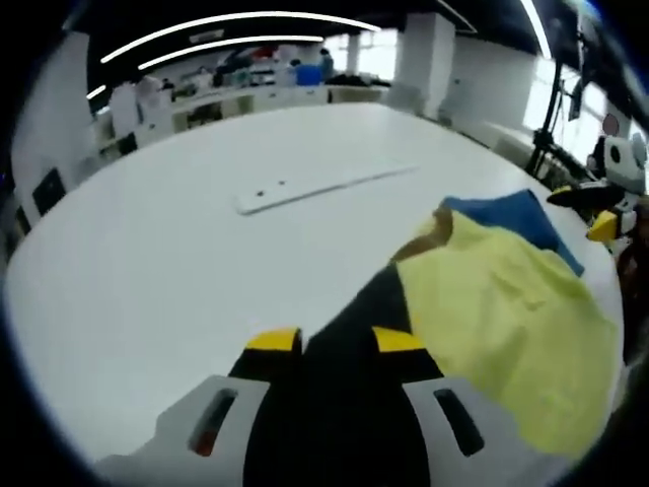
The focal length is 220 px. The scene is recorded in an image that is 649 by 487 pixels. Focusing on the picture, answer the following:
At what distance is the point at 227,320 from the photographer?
0.438ft

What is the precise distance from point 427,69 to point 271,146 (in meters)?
4.220

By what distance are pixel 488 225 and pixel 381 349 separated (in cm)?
22.4

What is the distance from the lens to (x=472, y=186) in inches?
12.04

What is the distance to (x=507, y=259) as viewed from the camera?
17.1 cm

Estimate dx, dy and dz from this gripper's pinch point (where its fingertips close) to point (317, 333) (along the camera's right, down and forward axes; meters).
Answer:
(-0.007, 0.009, 0.003)

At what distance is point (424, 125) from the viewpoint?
0.622m

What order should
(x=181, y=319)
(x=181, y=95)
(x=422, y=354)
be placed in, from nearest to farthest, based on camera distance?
(x=422, y=354)
(x=181, y=319)
(x=181, y=95)

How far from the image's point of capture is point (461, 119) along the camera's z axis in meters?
3.394

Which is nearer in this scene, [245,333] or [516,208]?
[245,333]

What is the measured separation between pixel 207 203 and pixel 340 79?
99.67 inches

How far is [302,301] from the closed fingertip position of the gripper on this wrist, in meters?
0.033

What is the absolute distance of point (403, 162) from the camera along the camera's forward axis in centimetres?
33.9

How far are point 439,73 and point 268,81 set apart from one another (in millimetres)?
3699

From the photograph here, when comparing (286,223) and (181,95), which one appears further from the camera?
(181,95)

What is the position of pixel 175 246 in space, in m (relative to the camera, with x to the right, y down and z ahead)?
(-0.163, 0.007, 0.181)

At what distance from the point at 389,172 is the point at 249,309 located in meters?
0.265

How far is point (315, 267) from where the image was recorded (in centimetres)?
17.4

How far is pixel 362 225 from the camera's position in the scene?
8.43 inches

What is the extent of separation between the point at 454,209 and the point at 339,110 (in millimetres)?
633

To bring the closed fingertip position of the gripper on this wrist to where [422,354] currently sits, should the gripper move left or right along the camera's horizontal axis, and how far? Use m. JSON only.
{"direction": "right", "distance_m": 0.041}

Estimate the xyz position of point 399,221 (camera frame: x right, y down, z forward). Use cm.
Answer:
(7.0, -1.9, 22.2)

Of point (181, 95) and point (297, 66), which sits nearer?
point (297, 66)

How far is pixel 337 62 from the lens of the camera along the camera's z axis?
4.095 m

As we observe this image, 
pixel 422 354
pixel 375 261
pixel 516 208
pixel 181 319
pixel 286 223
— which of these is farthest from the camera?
pixel 516 208

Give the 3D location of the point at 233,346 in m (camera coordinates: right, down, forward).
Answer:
(-0.066, 0.071, 0.120)

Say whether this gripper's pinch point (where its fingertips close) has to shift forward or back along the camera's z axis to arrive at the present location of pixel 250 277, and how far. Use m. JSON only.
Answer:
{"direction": "forward", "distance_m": 0.038}
